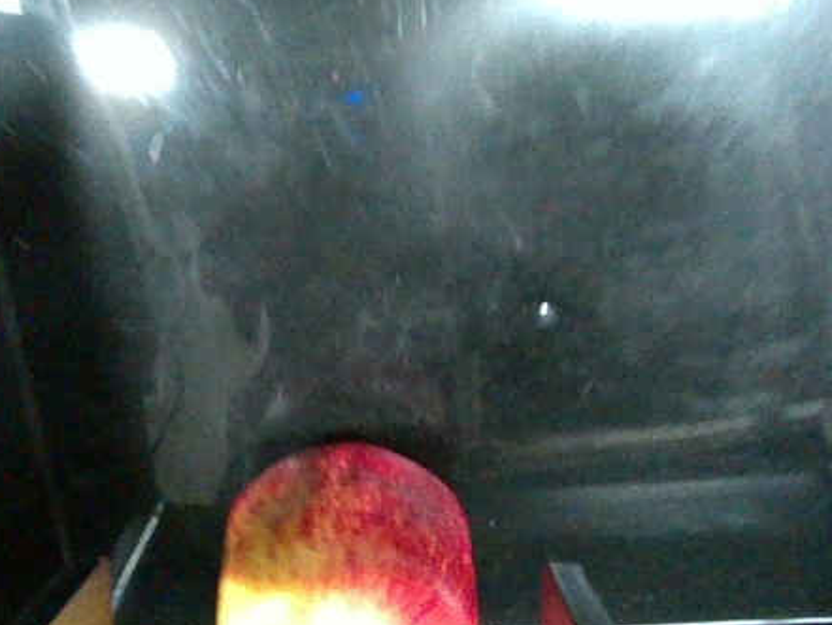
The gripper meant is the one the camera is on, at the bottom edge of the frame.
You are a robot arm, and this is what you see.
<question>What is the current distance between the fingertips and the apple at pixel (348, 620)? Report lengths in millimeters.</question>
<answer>12</answer>
